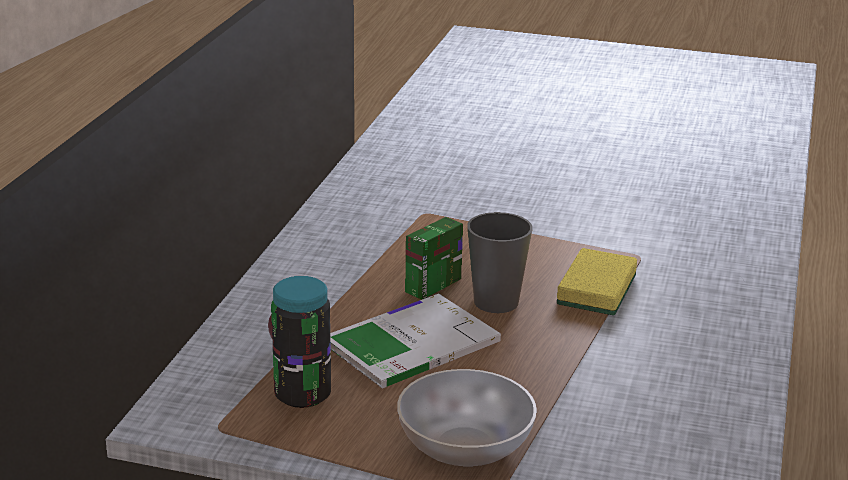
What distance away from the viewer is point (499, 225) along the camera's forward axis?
1703mm

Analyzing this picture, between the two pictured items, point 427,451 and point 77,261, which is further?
point 77,261

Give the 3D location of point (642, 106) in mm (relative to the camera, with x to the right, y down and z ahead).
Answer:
(365, -223, 2317)

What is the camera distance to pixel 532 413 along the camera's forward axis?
1419 mm

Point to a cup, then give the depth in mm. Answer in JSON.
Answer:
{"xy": [498, 259], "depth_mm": 1644}

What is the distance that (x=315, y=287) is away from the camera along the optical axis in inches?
57.53

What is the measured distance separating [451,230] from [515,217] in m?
0.082

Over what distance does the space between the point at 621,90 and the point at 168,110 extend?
817 mm

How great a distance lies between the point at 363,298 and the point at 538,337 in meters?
0.228

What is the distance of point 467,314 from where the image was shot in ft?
5.459

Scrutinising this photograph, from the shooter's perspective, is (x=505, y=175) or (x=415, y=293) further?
(x=505, y=175)

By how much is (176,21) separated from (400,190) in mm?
3182

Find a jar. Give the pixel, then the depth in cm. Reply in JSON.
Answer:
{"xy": [301, 341], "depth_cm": 145.4}

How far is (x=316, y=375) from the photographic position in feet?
4.854

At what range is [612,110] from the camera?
90.48 inches

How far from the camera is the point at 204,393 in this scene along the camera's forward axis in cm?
152.6

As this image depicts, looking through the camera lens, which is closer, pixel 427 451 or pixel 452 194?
pixel 427 451

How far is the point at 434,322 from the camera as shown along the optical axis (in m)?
1.646

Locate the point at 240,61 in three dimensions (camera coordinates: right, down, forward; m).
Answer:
(-0.292, -0.284, 2.207)
